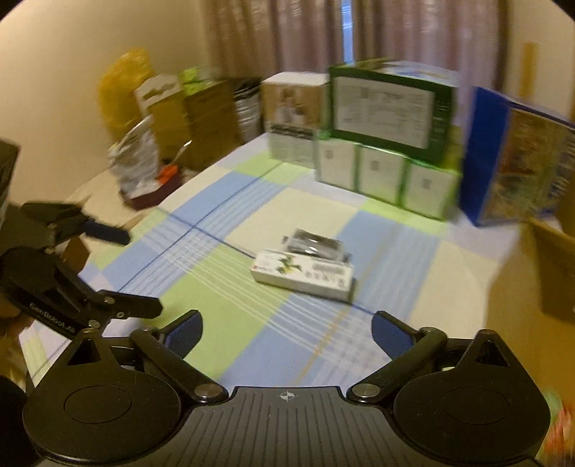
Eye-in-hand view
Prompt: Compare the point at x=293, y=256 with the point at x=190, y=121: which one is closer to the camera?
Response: The point at x=293, y=256

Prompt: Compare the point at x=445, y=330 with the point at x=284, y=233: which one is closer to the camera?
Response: The point at x=445, y=330

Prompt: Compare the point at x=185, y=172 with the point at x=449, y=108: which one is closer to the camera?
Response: The point at x=449, y=108

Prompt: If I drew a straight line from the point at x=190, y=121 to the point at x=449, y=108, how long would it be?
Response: 107.1 centimeters

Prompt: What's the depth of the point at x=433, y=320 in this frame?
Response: 28.7 centimeters

